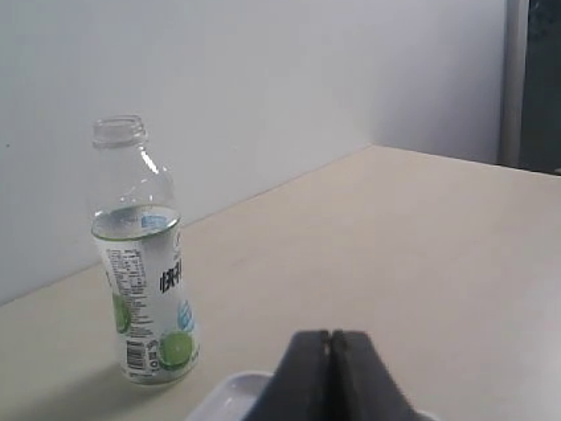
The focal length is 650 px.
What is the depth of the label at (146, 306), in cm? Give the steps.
Real size ≈ 5.9 cm
Opposite edges: (114, 312), (187, 299)
Size in the image = sqrt((187 - 114)^2 + (312 - 299)^2) = 74 px
Distance from the camera = focal length * real size / size in the image = 650 * 5.9 / 74 = 51.8 cm
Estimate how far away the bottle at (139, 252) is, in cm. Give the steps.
Real size ≈ 22.3 cm
Opposite edges: (120, 117), (159, 383)
Size in the image = sqrt((159 - 120)^2 + (383 - 117)^2) = 269 px
Distance from the camera = focal length * real size / size in the image = 650 * 22.3 / 269 = 53.9 cm
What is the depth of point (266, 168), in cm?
97.8
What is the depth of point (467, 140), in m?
1.473
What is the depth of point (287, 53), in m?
0.961
